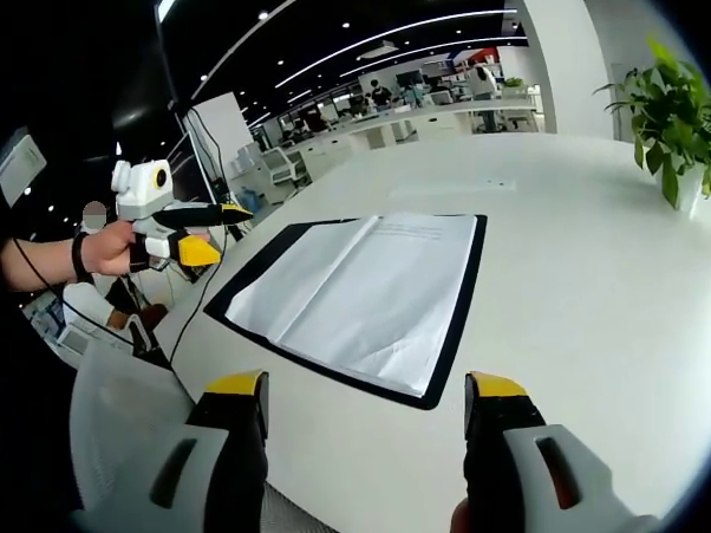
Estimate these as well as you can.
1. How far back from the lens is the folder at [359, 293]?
about 313 mm
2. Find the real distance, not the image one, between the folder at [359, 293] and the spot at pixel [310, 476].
about 220 mm
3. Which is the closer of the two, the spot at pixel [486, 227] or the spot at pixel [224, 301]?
the spot at pixel [486, 227]
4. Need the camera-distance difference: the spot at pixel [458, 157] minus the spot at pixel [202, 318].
about 223 mm
